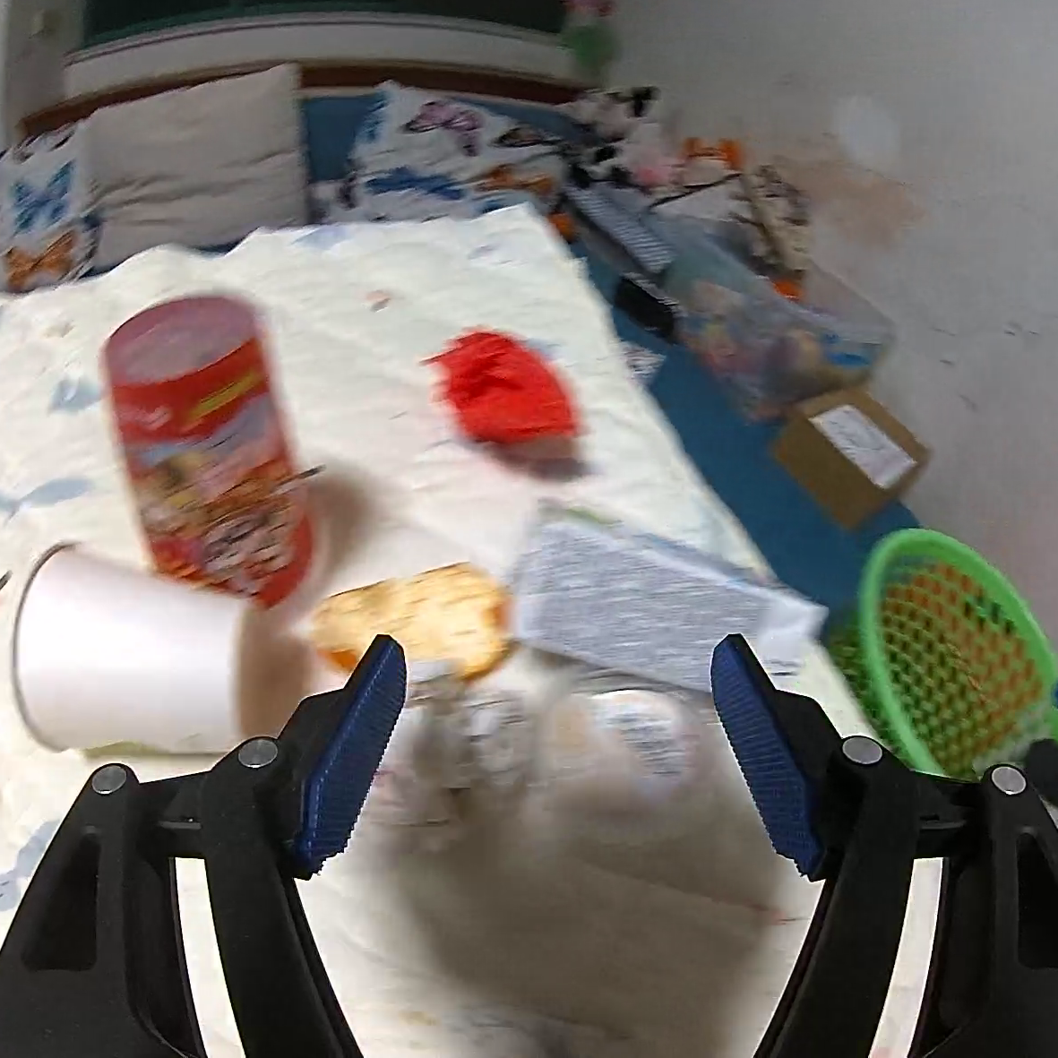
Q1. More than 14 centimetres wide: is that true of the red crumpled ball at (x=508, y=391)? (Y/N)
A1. N

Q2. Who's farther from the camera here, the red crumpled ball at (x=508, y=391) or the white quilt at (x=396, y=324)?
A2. The white quilt

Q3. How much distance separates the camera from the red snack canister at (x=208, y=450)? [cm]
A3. 13.9 centimetres

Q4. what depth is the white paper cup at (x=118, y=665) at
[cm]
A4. 12.1 centimetres

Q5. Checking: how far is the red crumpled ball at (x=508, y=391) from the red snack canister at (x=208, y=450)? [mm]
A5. 161 millimetres

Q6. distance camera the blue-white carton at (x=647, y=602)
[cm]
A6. 17.2 centimetres

